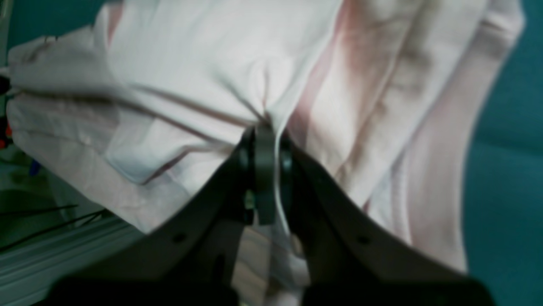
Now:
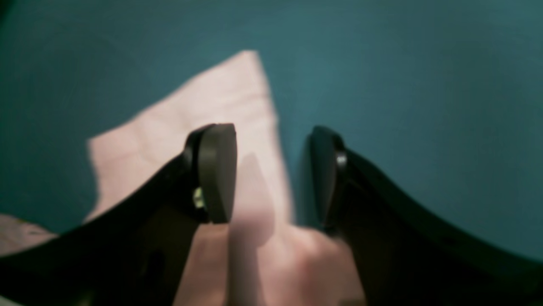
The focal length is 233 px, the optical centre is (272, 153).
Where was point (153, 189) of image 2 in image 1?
on the gripper
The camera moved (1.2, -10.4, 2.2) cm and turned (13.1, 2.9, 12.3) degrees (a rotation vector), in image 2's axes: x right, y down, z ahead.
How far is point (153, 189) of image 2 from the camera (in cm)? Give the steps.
In image 1: it moves with the camera, so can't triangulate
Depth ≈ 7.3 cm
